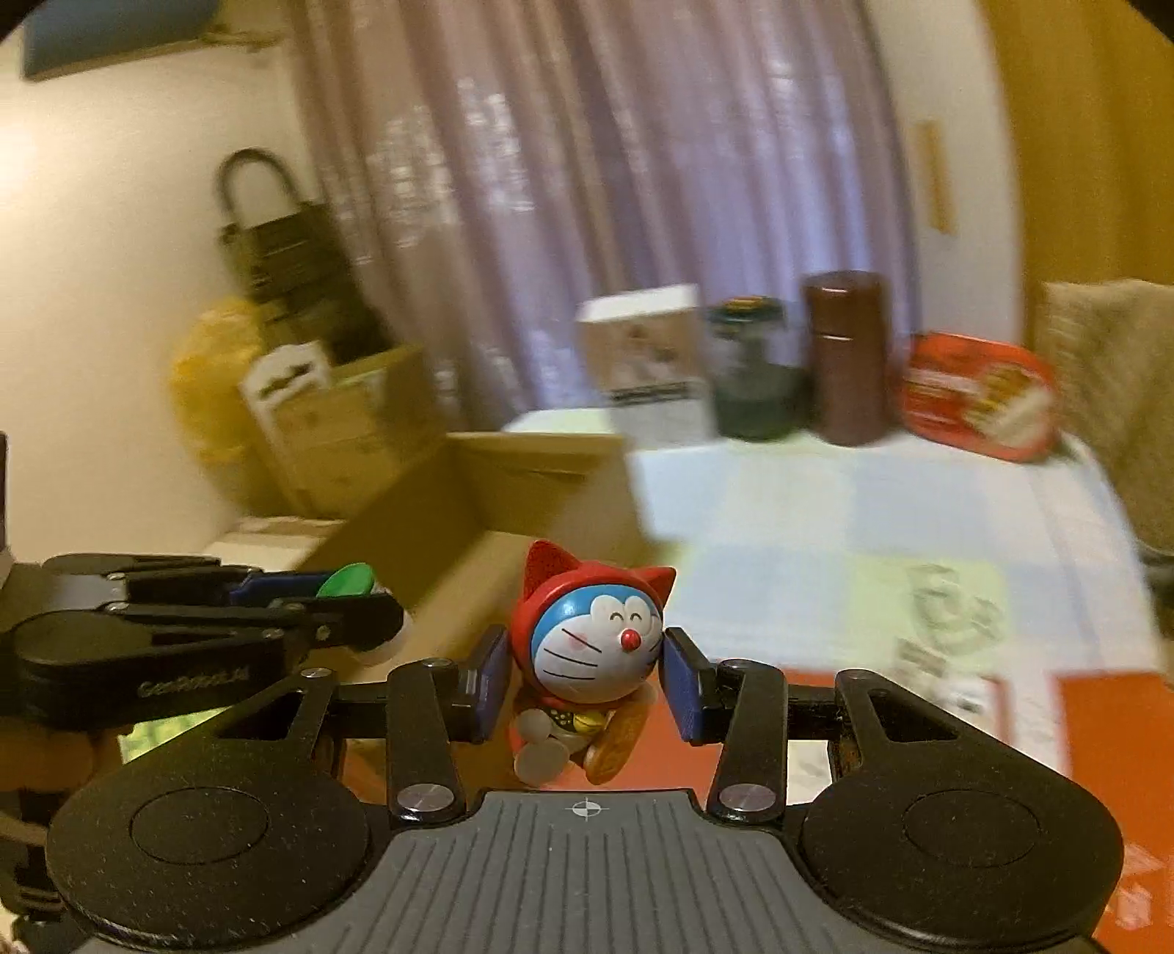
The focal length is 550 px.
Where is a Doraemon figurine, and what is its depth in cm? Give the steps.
Position in the image: (588, 624)
Edges: (515, 659), (646, 681)
Size in the image = sqrt((646 - 515)^2 + (681 - 659)^2) = 133 px
Physical size: about 3.1 cm
Distance = focal length * physical size / size in the image = 550 * 3.1 / 133 = 12.8 cm
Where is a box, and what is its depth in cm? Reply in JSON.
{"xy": [642, 339], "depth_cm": 62.0}
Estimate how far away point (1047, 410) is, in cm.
43.4
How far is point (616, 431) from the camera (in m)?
0.698
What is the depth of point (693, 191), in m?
1.312
